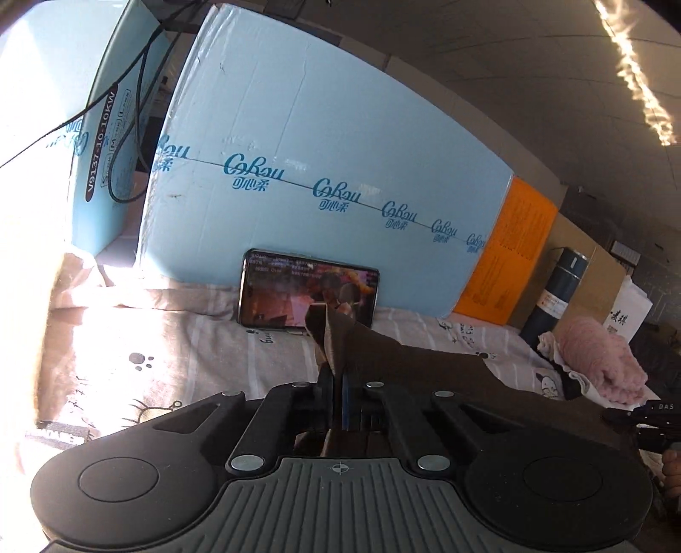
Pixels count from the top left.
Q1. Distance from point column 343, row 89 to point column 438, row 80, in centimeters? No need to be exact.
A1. Around 429 cm, point to point.

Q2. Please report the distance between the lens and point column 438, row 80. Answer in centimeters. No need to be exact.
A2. The depth is 338 cm.

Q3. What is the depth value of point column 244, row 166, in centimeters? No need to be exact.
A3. Looks like 24 cm.

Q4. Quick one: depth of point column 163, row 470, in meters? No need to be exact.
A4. Close to 0.05 m.

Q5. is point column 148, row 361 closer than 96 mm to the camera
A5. no

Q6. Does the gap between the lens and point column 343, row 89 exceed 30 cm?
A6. no

